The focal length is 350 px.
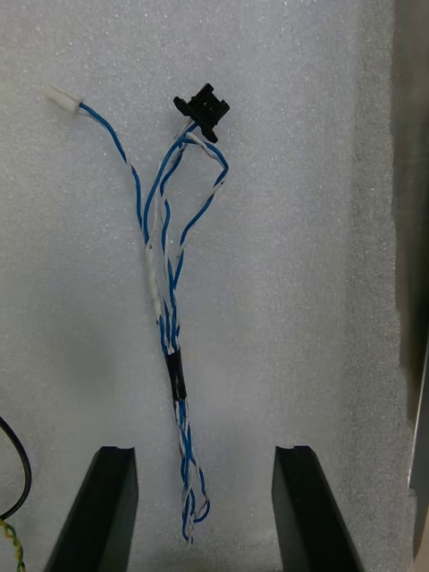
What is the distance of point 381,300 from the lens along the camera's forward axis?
0.128m

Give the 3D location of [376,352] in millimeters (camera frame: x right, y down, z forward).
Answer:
(64, 25, 132)

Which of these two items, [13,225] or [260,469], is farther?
[260,469]

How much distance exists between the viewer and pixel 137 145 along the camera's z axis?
101mm

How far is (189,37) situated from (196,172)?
0.117 ft

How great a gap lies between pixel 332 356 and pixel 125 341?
0.077 metres

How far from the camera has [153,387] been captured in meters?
0.123

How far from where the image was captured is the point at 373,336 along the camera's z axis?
13.4 cm

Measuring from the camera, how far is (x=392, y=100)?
0.109m

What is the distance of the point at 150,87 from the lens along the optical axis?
0.097 metres

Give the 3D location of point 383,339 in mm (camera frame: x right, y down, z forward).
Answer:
(67, 20, 133)

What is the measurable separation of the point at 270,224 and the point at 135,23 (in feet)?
0.221

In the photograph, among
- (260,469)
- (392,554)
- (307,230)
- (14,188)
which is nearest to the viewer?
(14,188)

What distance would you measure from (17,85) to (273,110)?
2.80 inches

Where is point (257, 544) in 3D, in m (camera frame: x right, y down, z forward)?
(0.023, 0.115, 0.154)

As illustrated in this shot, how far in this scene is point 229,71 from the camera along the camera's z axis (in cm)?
10.0

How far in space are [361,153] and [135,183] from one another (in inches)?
2.91

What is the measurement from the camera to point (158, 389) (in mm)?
123

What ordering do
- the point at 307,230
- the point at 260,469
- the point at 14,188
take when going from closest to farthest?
the point at 14,188 → the point at 307,230 → the point at 260,469

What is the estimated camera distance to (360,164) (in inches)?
4.56

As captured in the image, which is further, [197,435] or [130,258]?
[197,435]

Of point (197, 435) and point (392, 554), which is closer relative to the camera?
point (197, 435)

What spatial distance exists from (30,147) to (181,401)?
93 mm
